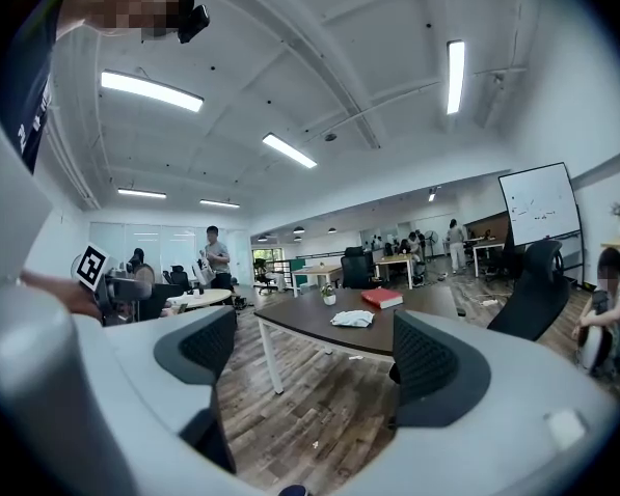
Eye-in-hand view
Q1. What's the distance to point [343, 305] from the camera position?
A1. 107.6 cm.

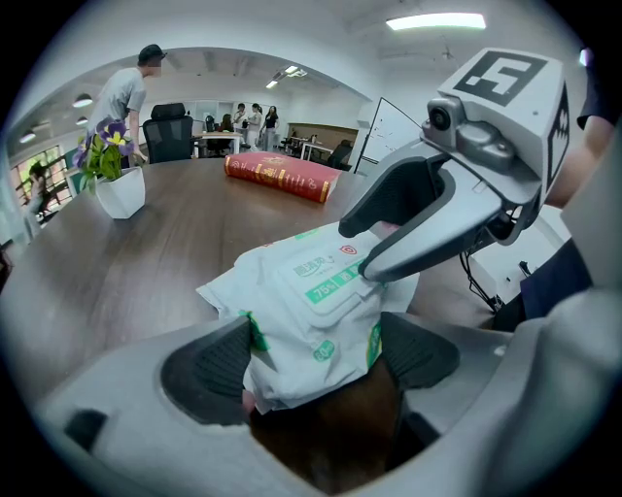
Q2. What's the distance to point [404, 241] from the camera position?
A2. 7.8 cm.

